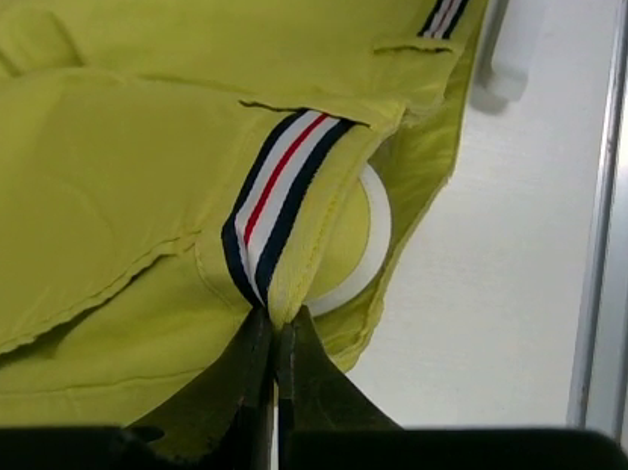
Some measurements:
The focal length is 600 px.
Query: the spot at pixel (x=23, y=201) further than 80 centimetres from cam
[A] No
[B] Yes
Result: [A] No
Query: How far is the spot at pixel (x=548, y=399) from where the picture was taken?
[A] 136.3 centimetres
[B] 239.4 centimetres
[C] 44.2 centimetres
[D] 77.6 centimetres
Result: [C] 44.2 centimetres
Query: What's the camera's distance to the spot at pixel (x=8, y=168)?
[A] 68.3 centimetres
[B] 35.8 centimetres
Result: [B] 35.8 centimetres
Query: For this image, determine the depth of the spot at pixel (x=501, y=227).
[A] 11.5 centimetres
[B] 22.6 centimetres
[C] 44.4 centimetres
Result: [C] 44.4 centimetres
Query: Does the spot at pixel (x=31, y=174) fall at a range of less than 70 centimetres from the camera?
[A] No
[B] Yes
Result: [B] Yes
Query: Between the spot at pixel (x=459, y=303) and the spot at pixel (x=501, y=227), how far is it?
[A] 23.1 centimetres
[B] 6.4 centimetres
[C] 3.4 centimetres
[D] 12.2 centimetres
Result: [B] 6.4 centimetres
